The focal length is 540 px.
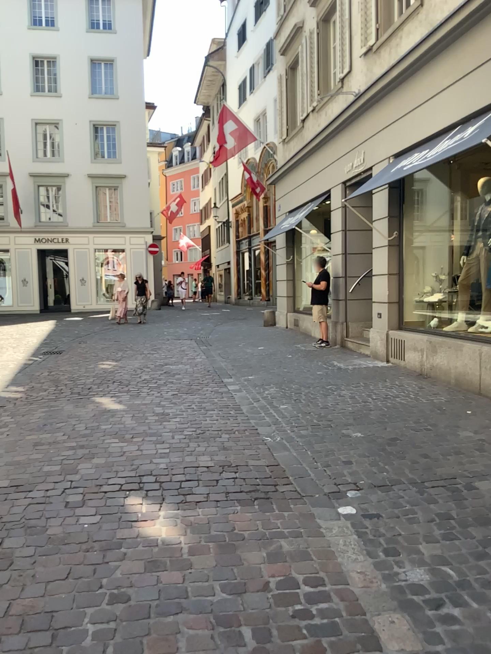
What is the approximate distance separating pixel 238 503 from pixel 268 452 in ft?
3.24

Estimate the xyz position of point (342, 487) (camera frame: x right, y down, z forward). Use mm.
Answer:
(602, 1020, 3406)

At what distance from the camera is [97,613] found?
6.95 ft

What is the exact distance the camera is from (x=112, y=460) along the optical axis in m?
3.87

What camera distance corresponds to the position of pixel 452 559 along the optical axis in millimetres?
2531

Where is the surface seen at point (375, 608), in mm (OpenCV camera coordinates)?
(515, 1128, 2168)

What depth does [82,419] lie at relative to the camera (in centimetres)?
489

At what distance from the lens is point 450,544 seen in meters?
2.67

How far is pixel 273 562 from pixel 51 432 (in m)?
2.67

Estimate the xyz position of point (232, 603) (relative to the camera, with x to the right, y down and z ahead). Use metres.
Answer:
(-0.06, 1.11, 2.18)

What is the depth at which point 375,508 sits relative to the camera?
10.2ft

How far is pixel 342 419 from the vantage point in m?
4.96

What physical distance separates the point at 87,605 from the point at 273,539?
949 millimetres

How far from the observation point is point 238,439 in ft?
14.6

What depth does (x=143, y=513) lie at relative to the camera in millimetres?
3004

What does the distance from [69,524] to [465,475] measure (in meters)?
2.45
